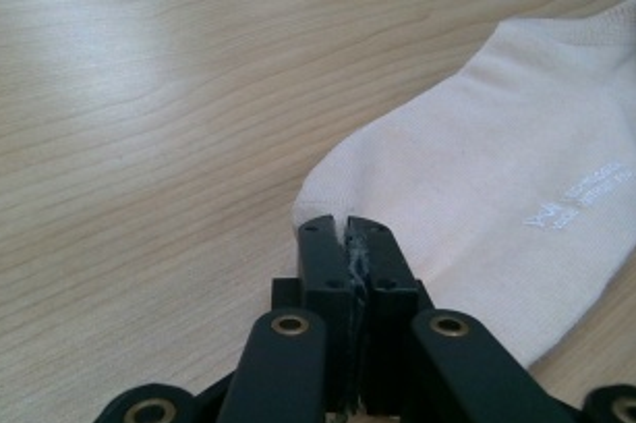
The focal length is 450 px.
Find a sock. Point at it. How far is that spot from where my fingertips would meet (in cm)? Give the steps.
Where the fingertips would meet: pixel (334, 278), depth ≈ 11.4 cm
Sock: pixel (521, 166), depth ≈ 17.0 cm
Ahead = object depth - fingertip depth = 17.0 - 11.4 = 5.6 cm
Right of the fingertips ≈ 7.6 cm
Down from the fingertips ≈ -3.9 cm
Straight-line distance = sqrt(ahead^2 + right^2 + down^2) = sqrt(5.6^2 + 7.6^2 + (-3.9)^2) = 10.2 cm
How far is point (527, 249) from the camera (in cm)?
14.9
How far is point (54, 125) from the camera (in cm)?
16.3
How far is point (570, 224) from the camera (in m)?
0.160
